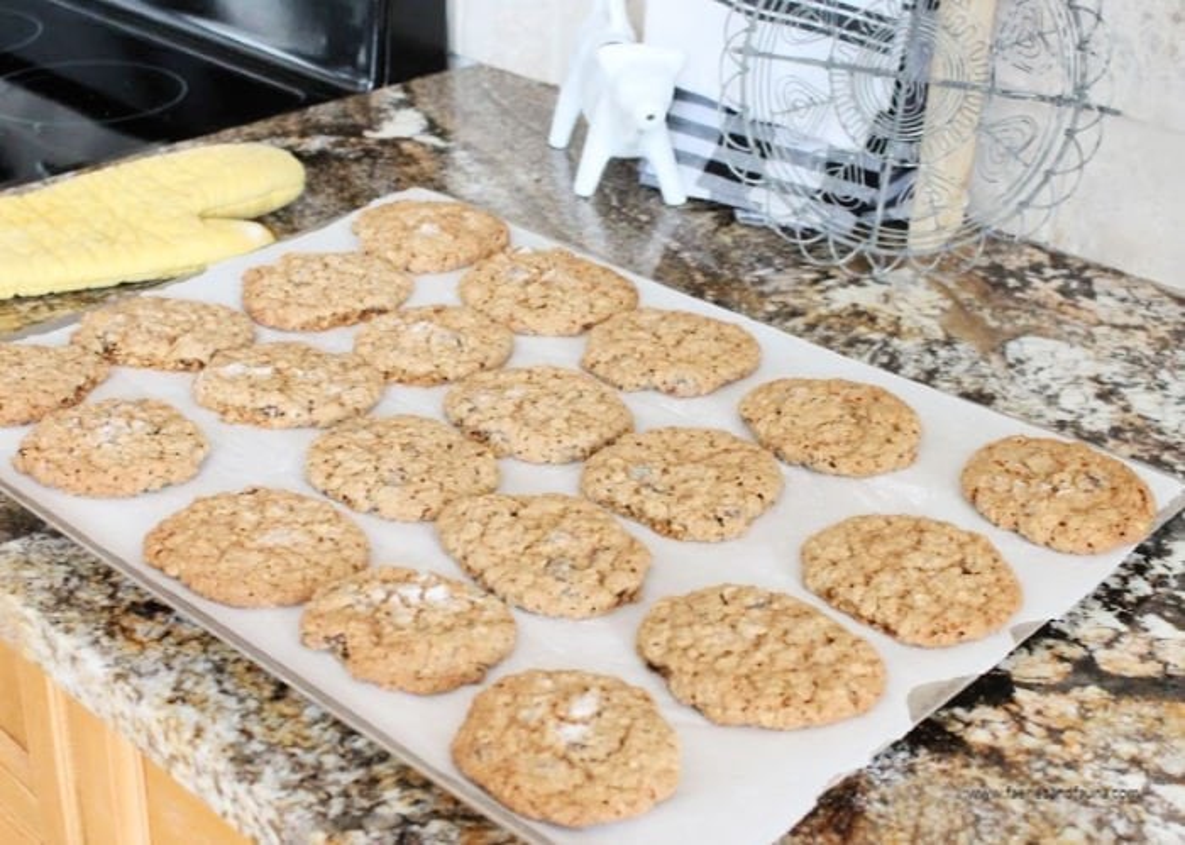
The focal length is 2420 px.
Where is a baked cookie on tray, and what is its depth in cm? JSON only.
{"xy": [759, 659], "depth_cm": 82.8}
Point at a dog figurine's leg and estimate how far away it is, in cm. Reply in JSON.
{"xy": [596, 151], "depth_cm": 118.3}
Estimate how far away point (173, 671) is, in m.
0.845
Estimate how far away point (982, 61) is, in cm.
107.6
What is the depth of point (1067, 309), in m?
1.095
